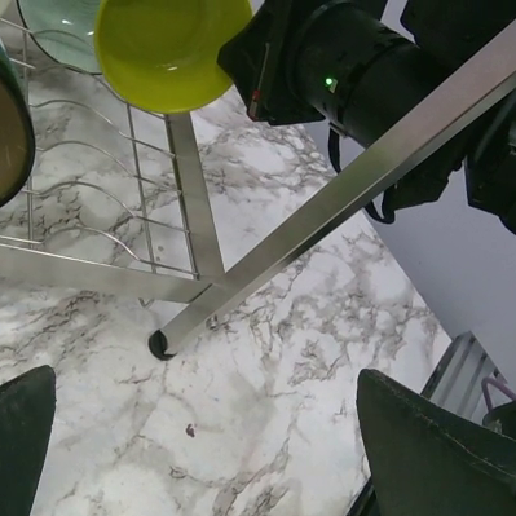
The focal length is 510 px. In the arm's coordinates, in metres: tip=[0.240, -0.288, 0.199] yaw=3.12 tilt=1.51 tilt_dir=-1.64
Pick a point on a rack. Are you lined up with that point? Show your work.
Rack: at (198, 265)
Spot straight below the gripper: (10, 513)
Gap right in the image ≈ 0.069 m
Gap up in the image ≈ 0.165 m
Image right, in the arm's axes = (cos(yaw), sin(yaw)) = (cos(3.12), sin(3.12)) = (-1.000, 0.022)
Image up, in the arm's axes = (-sin(yaw), cos(yaw)) = (-0.022, -1.000)
Move = gap right × image right + gap up × image up = 0.069 × (-1.000, 0.022) + 0.165 × (-0.022, -1.000) = (-0.073, -0.163) m
Goal = tip + move = (0.240, -0.288) + (-0.073, -0.163) = (0.167, -0.451) m
Distance to move = √((-0.073)² + (-0.163)²) = 0.179 m
Lined up (within 0.02 m)? 0.179 ≥ 0.02, so no
